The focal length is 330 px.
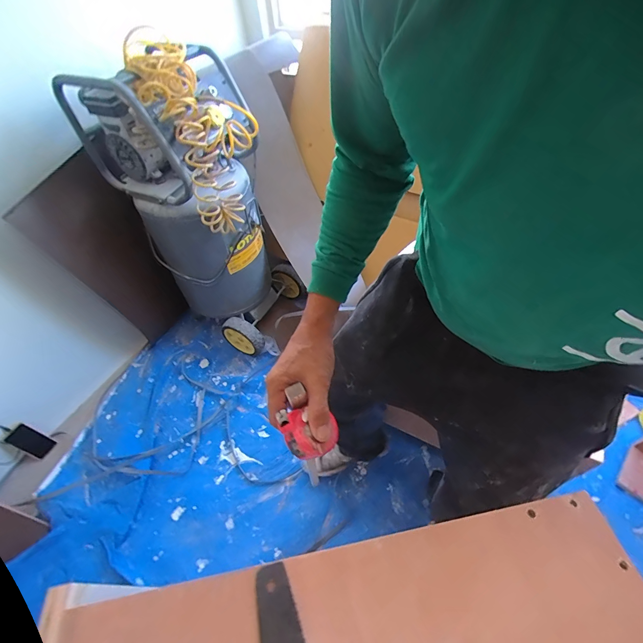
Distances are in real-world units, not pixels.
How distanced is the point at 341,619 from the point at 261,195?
1204 millimetres

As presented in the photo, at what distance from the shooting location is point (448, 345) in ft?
1.820

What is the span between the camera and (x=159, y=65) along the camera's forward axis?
782 millimetres

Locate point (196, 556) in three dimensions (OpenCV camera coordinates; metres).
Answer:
(-0.380, 0.710, 1.004)

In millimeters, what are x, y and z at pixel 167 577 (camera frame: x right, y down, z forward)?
(-447, 742, 964)

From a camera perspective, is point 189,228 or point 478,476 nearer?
point 478,476

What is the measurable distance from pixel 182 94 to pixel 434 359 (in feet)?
2.873

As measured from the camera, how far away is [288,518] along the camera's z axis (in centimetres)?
105.0

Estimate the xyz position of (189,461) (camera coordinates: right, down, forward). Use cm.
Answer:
(-47.3, 50.0, 118.8)

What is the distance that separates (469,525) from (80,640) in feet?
1.123

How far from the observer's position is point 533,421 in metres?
0.518

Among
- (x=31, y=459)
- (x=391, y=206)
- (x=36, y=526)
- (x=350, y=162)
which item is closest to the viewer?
(x=350, y=162)

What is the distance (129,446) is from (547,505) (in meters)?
1.304

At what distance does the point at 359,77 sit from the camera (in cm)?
28.8

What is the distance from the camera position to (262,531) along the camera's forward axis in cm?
103.5

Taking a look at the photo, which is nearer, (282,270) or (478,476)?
(478,476)

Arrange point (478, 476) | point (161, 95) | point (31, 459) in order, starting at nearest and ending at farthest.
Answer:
point (478, 476) < point (161, 95) < point (31, 459)

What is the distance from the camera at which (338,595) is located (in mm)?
280

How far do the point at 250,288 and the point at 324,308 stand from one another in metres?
0.991

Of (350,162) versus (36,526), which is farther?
(36,526)

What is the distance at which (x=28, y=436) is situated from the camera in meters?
1.153

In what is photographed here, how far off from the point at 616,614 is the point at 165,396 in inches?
54.88

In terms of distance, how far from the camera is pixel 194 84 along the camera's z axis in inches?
33.00
